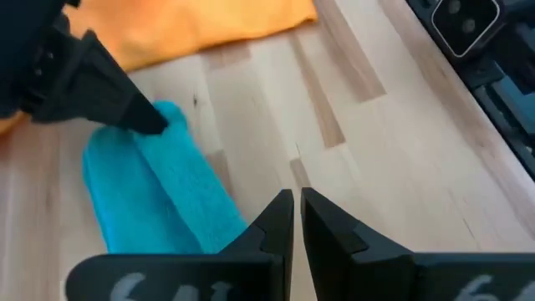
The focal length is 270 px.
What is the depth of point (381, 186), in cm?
18.5
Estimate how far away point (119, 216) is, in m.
0.194
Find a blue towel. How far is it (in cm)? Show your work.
Position in the image: (165, 210)
Endpoints: (97, 218), (209, 167)
Apparent size = √((209 − 97)² + (218 − 167)²) = 123 px
Actual size ≈ 9.1 cm
Depth = focal length × actual size / apparent size = 270 × 9.1 / 123 = 20.0 cm
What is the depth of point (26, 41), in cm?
11.2
